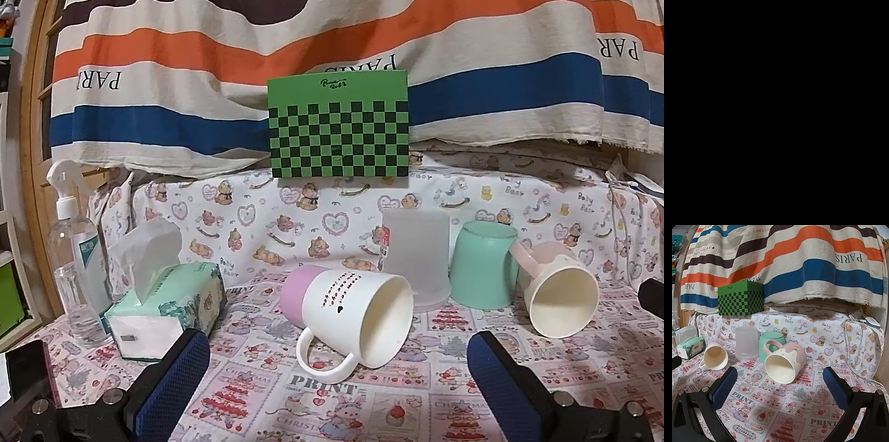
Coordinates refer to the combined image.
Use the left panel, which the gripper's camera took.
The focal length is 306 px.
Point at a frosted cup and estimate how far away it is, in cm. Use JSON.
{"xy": [417, 254], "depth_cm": 34.0}
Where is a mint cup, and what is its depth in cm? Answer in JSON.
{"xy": [485, 263], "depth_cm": 31.6}
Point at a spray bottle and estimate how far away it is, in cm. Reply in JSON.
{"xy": [75, 254], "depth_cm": 24.1}
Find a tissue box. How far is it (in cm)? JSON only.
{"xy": [166, 309], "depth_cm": 23.8}
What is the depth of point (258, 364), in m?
0.251
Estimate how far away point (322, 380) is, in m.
0.221
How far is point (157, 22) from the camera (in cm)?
34.4
